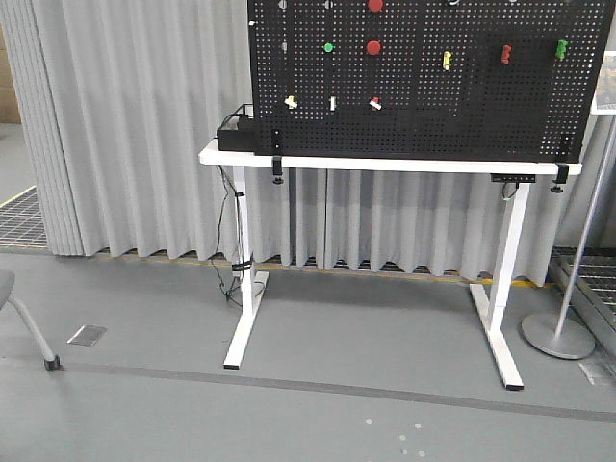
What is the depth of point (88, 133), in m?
2.36
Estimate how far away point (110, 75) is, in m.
2.24
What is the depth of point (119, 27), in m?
2.14
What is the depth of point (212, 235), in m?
2.46
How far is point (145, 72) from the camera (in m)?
2.18
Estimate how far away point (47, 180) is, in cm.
242.5
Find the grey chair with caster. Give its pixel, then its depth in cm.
(52, 361), 180.9 cm
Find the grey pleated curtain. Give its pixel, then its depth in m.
(127, 96), 2.251 m
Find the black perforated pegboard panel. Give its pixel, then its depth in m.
(425, 79), 1.384 m
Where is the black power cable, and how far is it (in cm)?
(227, 188), 228.4 cm
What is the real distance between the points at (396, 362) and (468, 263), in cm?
72.5
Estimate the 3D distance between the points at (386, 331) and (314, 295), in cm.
40.3
